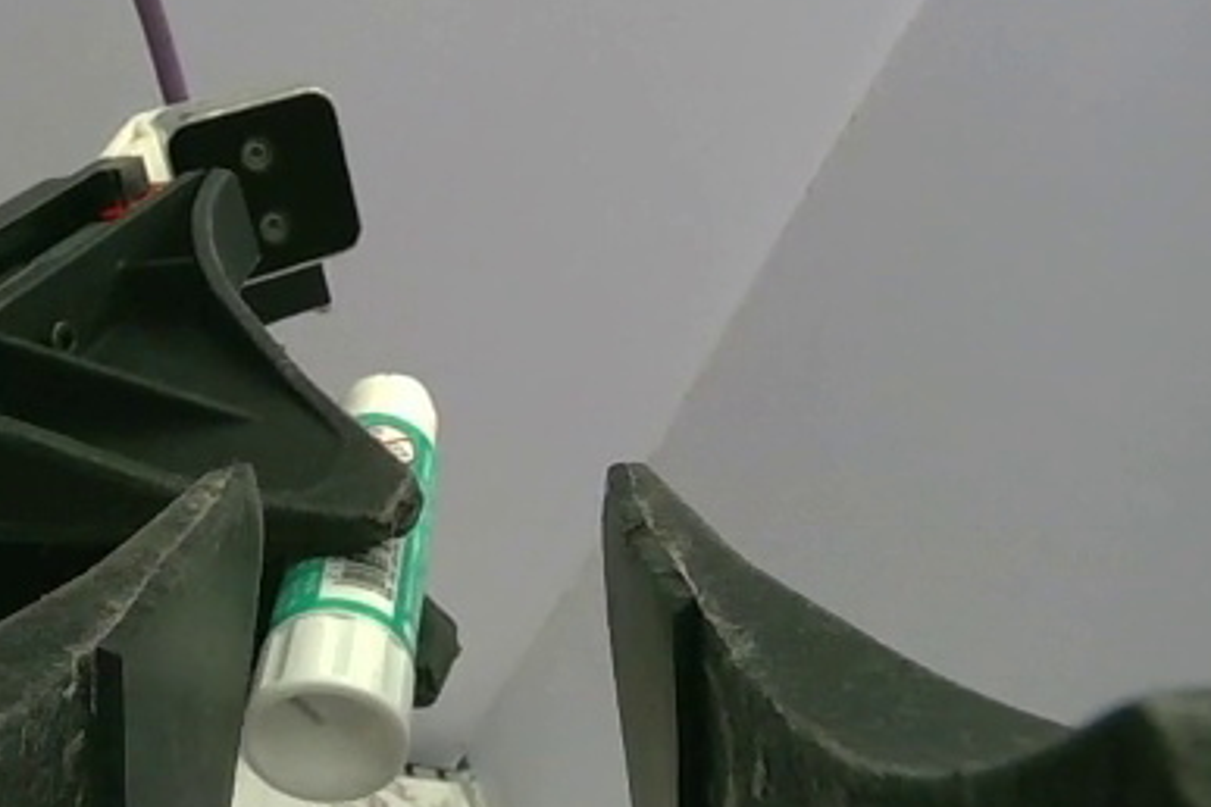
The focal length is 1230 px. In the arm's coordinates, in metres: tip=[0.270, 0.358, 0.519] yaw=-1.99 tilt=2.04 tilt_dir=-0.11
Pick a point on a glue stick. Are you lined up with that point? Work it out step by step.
Glue stick: at (352, 589)
Where the gripper would land if lowered vertically: (371, 591)
Gap right in the image ~ -0.002 m
Gap up in the image ~ 0.000 m
Image right, in the arm's axes = (cos(yaw), sin(yaw)) = (cos(-1.99), sin(-1.99)) = (-0.407, -0.913)
Image up, in the arm's axes = (-sin(yaw), cos(yaw)) = (0.913, -0.407)
Move = gap right * image right + gap up * image up = -0.002 * (-0.407, -0.913) + 0.000 * (0.913, -0.407) = (0.001, 0.002) m
Goal = tip + move = (0.270, 0.358) + (0.001, 0.002) = (0.271, 0.360) m
Distance to move = sqrt(0.001**2 + 0.002**2) = 0.002 m
Lined up (within 0.02 m)? 0.002 < 0.02, so yes
